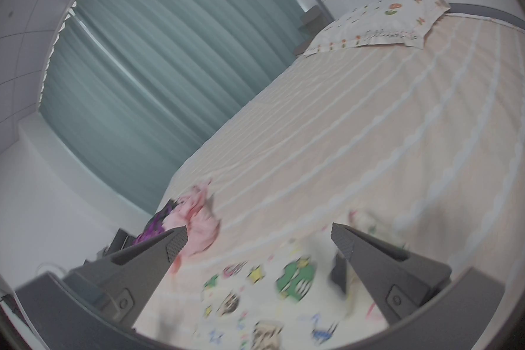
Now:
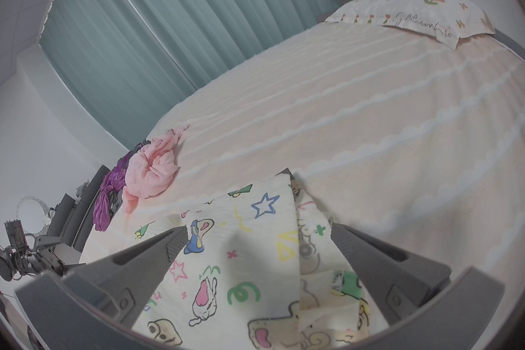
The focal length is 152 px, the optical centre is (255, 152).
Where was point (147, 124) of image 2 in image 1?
[159, 183]
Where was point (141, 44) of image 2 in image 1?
[142, 108]
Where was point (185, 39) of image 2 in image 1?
[182, 97]
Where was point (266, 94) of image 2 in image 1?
[281, 138]
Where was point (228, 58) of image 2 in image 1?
[226, 108]
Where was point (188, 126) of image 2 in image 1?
[212, 179]
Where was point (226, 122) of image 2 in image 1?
[252, 170]
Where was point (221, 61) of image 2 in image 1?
[221, 112]
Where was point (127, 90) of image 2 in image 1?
[134, 153]
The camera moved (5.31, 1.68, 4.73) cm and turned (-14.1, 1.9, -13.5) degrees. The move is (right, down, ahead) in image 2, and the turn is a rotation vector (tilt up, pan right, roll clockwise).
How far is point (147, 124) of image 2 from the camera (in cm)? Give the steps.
In image 1: (159, 183)
Lens distortion: too large to triangulate
Depth ≈ 169.9 cm
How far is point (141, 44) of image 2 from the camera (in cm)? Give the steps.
In image 1: (142, 108)
Lens distortion: too large to triangulate
Depth ≈ 104.1 cm
